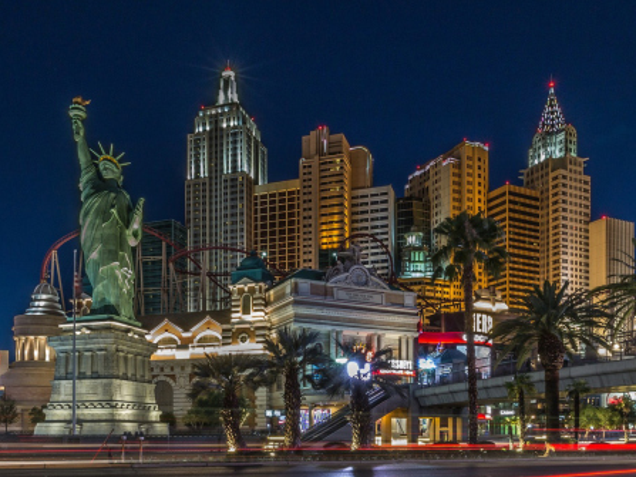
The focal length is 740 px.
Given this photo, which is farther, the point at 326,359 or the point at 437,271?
the point at 437,271

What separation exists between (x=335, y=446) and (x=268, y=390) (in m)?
36.3

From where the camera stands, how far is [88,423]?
57.6 m

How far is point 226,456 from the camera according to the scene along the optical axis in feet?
107

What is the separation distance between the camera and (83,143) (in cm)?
6448

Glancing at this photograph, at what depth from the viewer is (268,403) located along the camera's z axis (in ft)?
257

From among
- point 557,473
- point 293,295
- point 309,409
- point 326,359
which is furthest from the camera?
point 293,295

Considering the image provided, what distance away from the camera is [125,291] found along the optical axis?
212ft

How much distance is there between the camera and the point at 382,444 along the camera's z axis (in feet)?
155

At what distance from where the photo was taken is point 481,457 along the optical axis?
3436cm

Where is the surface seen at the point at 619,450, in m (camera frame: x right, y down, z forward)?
(14.21, 10.10, 36.64)

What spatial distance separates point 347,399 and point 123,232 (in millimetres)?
24047

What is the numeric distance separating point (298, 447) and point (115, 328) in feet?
97.2

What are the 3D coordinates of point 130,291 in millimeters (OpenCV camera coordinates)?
(-16861, 4737, 65427)

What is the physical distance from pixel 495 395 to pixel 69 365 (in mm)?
34273

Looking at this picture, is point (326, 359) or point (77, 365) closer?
point (326, 359)

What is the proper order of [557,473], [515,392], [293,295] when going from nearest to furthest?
[557,473], [515,392], [293,295]

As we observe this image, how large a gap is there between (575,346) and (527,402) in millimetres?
34968

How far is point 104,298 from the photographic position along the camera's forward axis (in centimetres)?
6310

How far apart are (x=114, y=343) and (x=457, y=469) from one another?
3925 centimetres

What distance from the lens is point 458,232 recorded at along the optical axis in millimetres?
46724

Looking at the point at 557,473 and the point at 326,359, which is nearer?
the point at 557,473

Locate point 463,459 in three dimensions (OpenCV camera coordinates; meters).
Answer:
(6.39, 9.82, 33.58)
